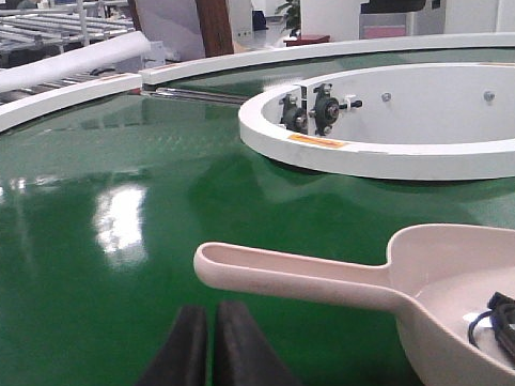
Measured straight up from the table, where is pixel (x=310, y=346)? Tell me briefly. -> Pixel (x=310, y=346) is 0.0 centimeters above the table.
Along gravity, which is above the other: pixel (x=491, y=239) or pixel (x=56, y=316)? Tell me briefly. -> The one that's higher is pixel (x=491, y=239).
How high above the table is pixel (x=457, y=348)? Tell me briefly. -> Measured up from the table, pixel (x=457, y=348) is at 5.5 centimeters.
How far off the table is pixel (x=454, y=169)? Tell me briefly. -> Pixel (x=454, y=169) is 2.0 centimeters above the table.
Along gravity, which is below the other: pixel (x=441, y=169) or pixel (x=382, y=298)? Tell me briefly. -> The one that's lower is pixel (x=441, y=169).
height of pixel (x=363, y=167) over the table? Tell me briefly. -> Measured up from the table, pixel (x=363, y=167) is at 2.0 centimeters.
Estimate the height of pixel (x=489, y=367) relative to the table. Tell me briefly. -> Measured up from the table, pixel (x=489, y=367) is at 5.5 centimeters.
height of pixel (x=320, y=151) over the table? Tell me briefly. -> Measured up from the table, pixel (x=320, y=151) is at 3.4 centimeters.
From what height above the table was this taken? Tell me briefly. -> The lens's height over the table is 24.0 centimeters.
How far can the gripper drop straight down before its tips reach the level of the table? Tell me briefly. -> The fingertips are 16.6 centimeters off the table.
